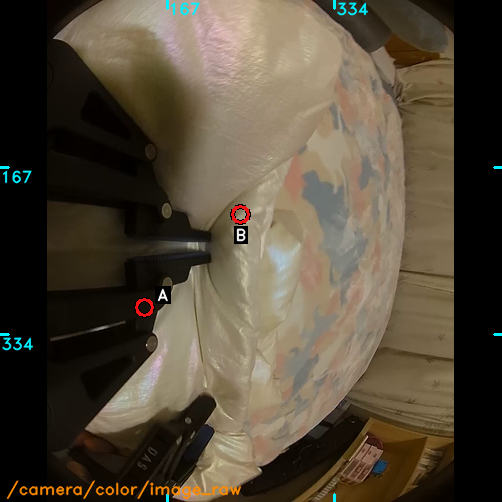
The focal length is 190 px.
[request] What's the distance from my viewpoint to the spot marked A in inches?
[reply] 2.4
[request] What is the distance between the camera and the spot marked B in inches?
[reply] 4.4
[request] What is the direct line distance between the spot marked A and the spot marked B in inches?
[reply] 2.9
